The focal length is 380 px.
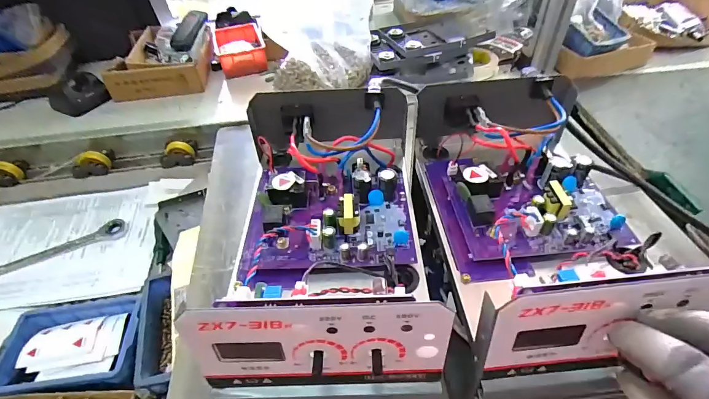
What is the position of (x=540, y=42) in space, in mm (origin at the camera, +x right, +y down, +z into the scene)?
(325, -275, 657)

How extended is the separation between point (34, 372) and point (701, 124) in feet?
3.114

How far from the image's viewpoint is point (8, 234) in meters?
0.588

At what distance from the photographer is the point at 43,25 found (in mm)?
744

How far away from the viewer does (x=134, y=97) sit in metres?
0.736

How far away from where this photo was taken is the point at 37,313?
0.459 metres

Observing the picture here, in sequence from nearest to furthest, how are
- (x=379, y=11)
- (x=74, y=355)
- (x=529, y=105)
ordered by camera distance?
(x=529, y=105) < (x=74, y=355) < (x=379, y=11)

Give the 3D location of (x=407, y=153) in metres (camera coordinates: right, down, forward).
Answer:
(0.054, -0.048, 0.388)

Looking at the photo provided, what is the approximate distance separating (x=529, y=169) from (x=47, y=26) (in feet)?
3.073

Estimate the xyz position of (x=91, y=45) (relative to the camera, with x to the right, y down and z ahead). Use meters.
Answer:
(-0.689, -0.403, 0.987)

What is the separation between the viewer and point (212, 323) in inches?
8.02

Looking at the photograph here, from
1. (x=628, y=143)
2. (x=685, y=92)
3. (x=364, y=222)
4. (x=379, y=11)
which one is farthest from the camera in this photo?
(x=379, y=11)

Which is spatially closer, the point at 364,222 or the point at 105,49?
the point at 364,222

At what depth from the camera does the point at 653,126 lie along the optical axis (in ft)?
1.890

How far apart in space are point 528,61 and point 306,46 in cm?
41.4

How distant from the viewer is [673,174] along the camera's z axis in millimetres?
507

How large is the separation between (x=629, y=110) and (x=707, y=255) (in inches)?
10.97

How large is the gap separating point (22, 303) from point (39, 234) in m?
0.122

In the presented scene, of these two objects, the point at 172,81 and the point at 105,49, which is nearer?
the point at 172,81

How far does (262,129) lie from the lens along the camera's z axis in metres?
0.371

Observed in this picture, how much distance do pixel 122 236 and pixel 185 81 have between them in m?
0.314

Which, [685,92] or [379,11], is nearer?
[685,92]

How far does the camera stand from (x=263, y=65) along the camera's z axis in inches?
30.75
